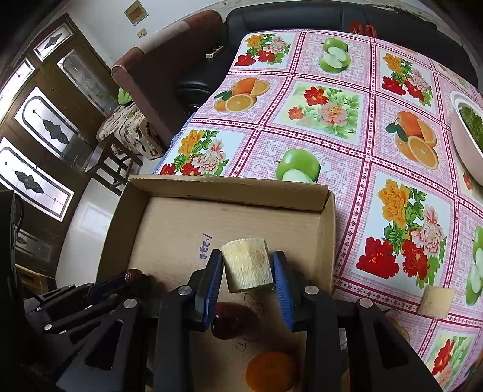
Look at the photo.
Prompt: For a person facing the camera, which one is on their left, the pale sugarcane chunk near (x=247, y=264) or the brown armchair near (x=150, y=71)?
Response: the pale sugarcane chunk

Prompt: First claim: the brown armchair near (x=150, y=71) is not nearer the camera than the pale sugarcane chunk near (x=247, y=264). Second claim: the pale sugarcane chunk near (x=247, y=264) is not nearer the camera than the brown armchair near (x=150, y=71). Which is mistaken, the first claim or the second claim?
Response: the second claim

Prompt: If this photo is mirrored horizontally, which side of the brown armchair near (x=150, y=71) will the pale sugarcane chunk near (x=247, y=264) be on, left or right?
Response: left

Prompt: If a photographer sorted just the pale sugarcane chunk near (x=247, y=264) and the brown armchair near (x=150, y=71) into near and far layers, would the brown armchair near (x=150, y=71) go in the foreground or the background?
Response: the background

